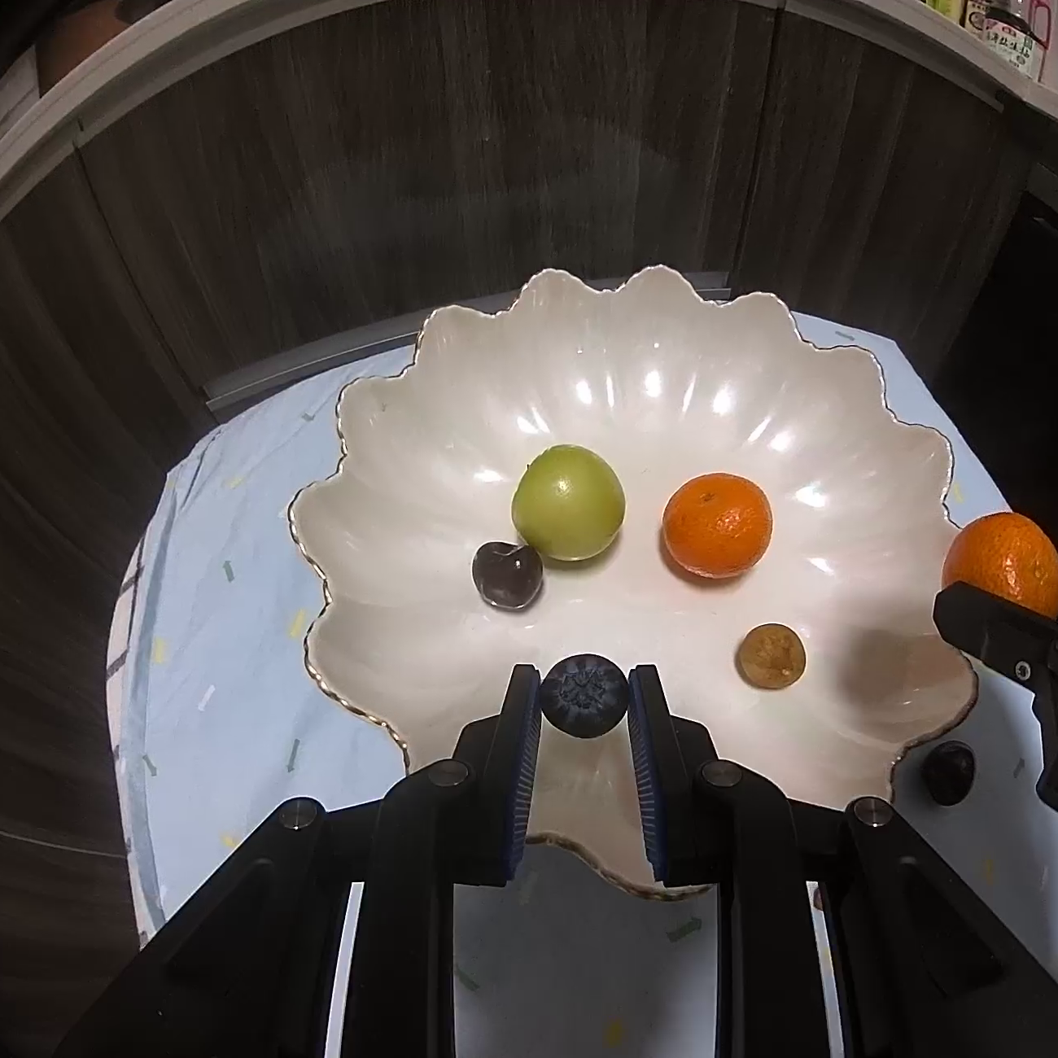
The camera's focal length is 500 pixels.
Question: Suppose a cable pulls the green fruit at (569, 501) and the dark cherry at (582, 692) toward the lens at the same speed. Does the dark cherry at (582, 692) arrive first?
Answer: Yes

Question: If the arm swaps the places of the small mandarin at (1003, 553) and the dark cherry at (582, 692), which way does the small mandarin at (1003, 553) travel in the image, left or right?
Answer: Left

Question: Could a hand that only just wraps around the green fruit at (569, 501) manage to wrap around the dark cherry at (582, 692)?
Answer: Yes

Question: If a depth image from this camera shows near things brighter, would the green fruit at (569, 501) appear darker than the small mandarin at (1003, 553)?
Answer: Yes

Question: Would sliding the small mandarin at (1003, 553) a little leftward in the image bring it nearer to the dark cherry at (582, 692)?
Answer: Yes

Question: Claim one says the green fruit at (569, 501) is the smaller object; claim two says the dark cherry at (582, 692) is the smaller object. Which is wrong, claim two or claim one?
Answer: Claim one

